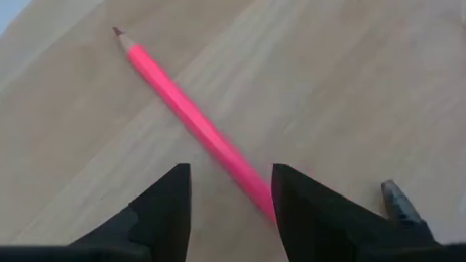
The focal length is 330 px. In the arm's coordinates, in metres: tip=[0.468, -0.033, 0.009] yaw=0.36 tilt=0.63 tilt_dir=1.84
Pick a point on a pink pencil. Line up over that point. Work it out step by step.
Pink pencil: pixel (180, 99)
Where the gripper would land: (228, 184)
Gap right in the picture ≈ -0.019 m
Gap up in the picture ≈ 0.033 m
Picture right, in the arm's axes = (cos(yaw), sin(yaw)) = (cos(0.36), sin(0.36)) = (0.936, 0.352)
Picture up, in the arm's axes = (-sin(yaw), cos(yaw)) = (-0.352, 0.936)
Move = gap right × picture right + gap up × picture up = -0.019 × (0.936, 0.352) + 0.033 × (-0.352, 0.936) = (-0.029, 0.024) m
Target = tip + move = (0.468, -0.033) + (-0.029, 0.024) = (0.439, -0.009) m
Length of the move = √((-0.029)² + 0.024²) = 0.038 m
Lined up to begin with (within 0.02 m)? 0.038 ≥ 0.02, so no
